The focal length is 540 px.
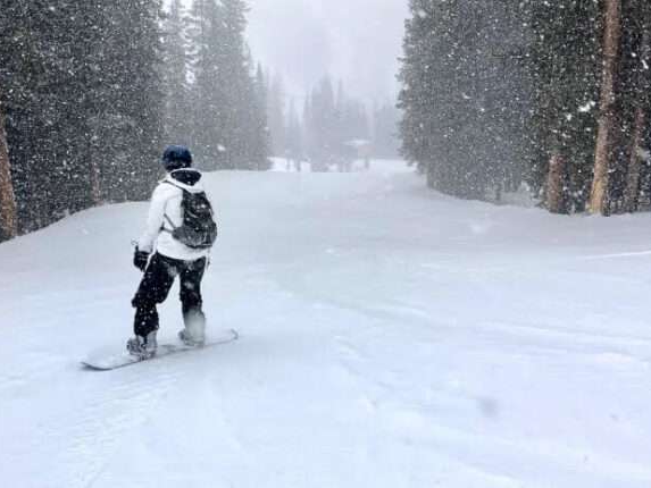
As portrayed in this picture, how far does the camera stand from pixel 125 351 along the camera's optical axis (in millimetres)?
5819

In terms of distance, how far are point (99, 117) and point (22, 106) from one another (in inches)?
256

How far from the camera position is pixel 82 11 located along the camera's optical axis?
22.5 meters

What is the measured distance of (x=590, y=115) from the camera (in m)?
17.2

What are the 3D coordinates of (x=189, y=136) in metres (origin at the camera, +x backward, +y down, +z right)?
(-46.45, -9.38, -11.93)

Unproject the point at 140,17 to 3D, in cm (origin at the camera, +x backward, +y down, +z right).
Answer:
(-2873, -1230, -1005)

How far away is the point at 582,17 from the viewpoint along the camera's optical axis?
1699 cm

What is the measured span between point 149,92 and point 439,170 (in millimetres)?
17216

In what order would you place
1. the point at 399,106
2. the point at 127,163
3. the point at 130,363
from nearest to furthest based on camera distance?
the point at 130,363 < the point at 127,163 < the point at 399,106

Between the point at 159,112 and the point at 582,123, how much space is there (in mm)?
22935

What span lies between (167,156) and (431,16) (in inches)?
1126

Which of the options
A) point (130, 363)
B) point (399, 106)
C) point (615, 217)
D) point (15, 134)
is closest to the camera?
point (130, 363)

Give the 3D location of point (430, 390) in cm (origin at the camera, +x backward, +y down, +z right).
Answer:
(-425, 115, 82)

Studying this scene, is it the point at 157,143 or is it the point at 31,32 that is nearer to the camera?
the point at 31,32

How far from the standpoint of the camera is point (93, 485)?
3.07 meters

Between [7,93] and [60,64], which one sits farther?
[60,64]

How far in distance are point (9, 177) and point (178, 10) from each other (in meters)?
39.0

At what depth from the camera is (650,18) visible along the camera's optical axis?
16.4 metres

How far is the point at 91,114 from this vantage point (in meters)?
23.4

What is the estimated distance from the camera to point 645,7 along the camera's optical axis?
16284 millimetres

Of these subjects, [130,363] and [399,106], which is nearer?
[130,363]

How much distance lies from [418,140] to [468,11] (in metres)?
7.34

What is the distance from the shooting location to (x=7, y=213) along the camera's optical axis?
16.9 metres
